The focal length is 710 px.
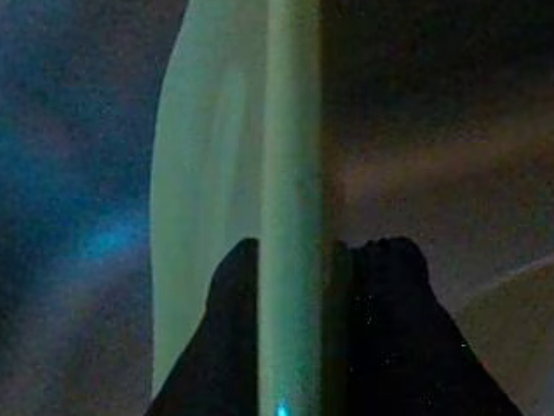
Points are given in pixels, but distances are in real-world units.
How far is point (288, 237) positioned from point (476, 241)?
25.4 centimetres

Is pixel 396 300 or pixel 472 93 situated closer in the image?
pixel 396 300

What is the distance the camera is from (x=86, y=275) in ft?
1.297

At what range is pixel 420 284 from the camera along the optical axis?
0.081m

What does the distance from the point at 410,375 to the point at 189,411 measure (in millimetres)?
22

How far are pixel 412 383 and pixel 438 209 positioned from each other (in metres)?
0.262

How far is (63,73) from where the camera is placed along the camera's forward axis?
0.331 m

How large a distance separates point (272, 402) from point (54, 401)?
343 mm

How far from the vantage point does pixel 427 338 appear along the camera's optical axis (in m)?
0.072

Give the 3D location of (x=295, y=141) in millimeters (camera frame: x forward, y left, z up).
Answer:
(69, -2, 6)

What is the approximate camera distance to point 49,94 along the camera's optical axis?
0.340 m

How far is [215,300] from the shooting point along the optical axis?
79 millimetres

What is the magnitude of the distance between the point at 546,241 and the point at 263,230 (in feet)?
0.825

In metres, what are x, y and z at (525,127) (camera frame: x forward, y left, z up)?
(0.308, -0.109, 0.035)

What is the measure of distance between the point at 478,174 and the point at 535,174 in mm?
25

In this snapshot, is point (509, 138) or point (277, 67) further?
point (509, 138)

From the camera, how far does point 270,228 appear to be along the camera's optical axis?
0.223 ft

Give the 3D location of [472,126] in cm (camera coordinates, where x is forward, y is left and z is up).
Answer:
(31.8, -8.9, 3.7)

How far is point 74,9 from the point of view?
0.309 meters

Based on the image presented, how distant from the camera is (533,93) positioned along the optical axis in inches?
11.91
